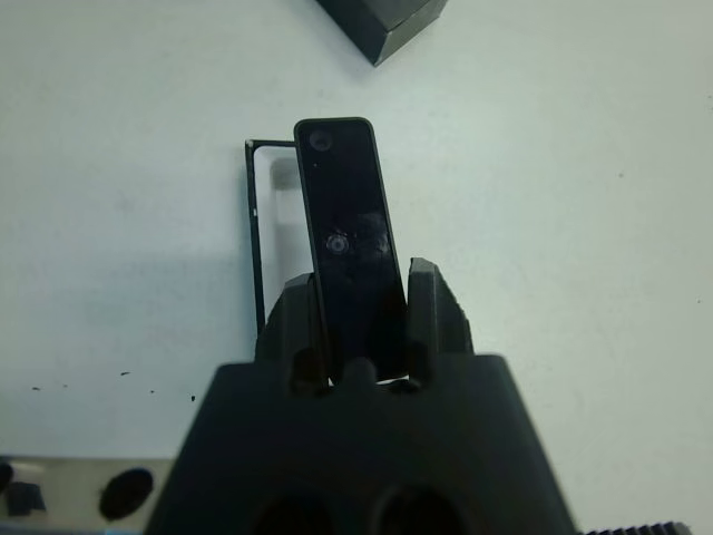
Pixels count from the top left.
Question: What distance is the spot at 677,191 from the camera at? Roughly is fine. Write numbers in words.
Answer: Two hundred thirty-six millimetres.

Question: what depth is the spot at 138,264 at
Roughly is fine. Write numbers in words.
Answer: One hundred fifty-two millimetres.

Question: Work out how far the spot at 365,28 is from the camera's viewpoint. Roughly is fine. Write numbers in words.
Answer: One hundred sixty-four millimetres.

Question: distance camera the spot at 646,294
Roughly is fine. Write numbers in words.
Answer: Two hundred twenty-seven millimetres.

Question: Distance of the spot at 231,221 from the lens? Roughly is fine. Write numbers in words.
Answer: One hundred sixty-one millimetres.

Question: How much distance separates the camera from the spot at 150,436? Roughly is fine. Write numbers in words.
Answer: One hundred fifty-two millimetres.

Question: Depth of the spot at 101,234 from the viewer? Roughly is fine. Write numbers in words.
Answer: One hundred forty-eight millimetres.

